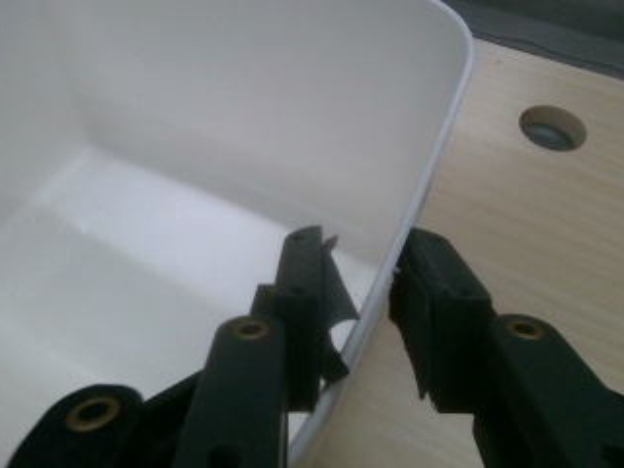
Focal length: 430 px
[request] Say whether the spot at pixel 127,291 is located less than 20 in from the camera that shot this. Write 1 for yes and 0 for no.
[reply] 1
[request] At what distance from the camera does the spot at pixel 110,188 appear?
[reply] Roughly 11.3 in.
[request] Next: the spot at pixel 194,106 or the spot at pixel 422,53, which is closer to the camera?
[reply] The spot at pixel 422,53.
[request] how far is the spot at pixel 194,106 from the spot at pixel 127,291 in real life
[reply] Roughly 4.6 in.
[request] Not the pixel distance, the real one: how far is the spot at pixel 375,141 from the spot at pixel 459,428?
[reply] Roughly 5.9 in.
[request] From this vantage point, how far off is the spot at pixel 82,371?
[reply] Roughly 8.8 in.
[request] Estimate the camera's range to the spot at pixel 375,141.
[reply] Roughly 8.5 in.
